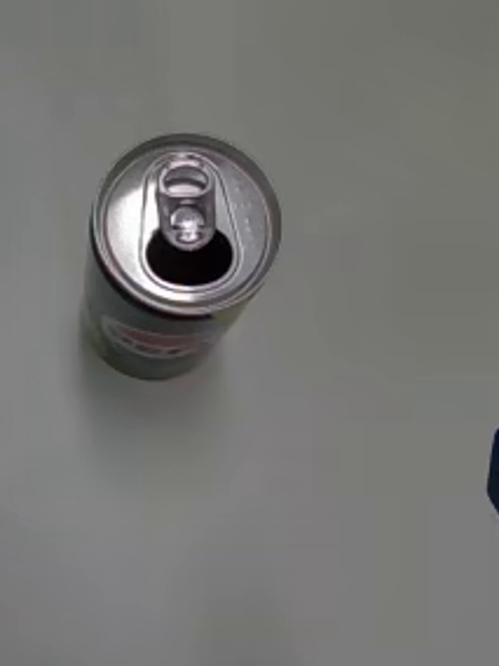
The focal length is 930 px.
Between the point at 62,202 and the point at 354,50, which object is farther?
the point at 354,50

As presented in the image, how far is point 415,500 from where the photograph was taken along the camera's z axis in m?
0.341

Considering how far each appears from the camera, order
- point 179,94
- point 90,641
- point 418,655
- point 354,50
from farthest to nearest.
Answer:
point 354,50 → point 179,94 → point 418,655 → point 90,641

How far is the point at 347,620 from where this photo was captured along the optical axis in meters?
0.325

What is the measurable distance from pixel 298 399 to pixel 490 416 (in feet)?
0.237

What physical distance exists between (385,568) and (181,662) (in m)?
0.076

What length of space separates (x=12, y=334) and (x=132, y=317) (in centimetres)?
8.5

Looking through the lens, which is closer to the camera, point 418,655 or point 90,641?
point 90,641

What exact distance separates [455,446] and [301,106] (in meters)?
0.142

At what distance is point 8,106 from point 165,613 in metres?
0.188

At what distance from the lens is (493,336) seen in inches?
14.28

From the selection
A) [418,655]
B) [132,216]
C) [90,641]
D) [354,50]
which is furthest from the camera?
[354,50]

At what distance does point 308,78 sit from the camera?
372 mm

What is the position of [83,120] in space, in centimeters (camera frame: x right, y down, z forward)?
(-6.3, -8.1, 34.4)

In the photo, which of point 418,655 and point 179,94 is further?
point 179,94

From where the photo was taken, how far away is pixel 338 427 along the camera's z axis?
340 mm

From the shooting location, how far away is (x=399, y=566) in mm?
334

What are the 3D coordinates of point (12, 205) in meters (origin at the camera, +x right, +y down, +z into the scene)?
(-0.086, -0.047, 0.329)

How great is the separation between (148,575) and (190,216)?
131 mm

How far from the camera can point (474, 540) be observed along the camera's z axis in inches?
13.47

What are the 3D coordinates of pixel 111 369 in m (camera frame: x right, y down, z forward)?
(-0.048, 0.012, 0.324)

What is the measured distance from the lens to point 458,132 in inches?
15.02

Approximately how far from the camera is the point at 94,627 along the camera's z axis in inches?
11.95
